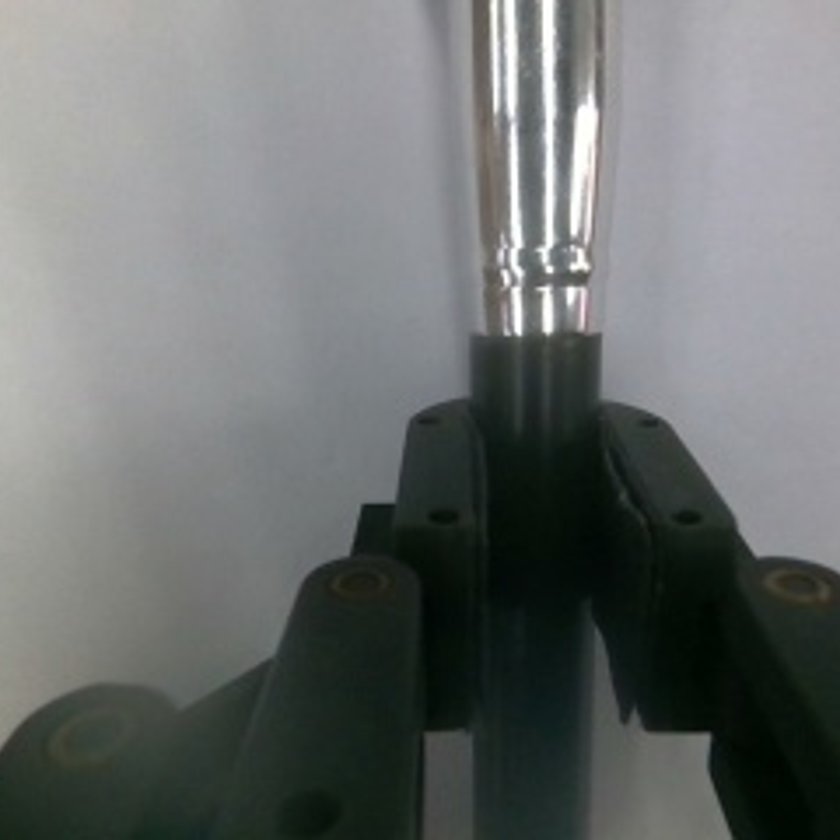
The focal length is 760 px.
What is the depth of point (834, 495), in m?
0.115
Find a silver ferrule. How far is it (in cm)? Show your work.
Pixel: (533, 173)
Edges: (477, 168), (596, 168)
Size in the image = 596 - 477 = 119 px
Physical size: about 1.2 cm
Distance from the camera = focal length * physical size / size in the image = 760 * 1.2 / 119 = 7.7 cm
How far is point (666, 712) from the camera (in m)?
0.075
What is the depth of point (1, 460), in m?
0.117
